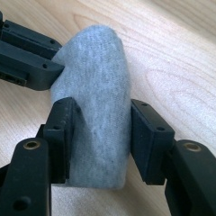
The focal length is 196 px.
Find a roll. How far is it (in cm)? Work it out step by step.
Pixel: (97, 81)
Edge pixels: (90, 26), (90, 187)
Apparent span = 187 - 26 = 161 px
Physical span ~ 7.1 cm
Distance from the camera = focal length * physical span / apparent span = 196 * 7.1 / 161 = 8.6 cm
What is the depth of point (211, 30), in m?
0.126
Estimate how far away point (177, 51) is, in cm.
12.7
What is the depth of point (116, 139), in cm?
7.9
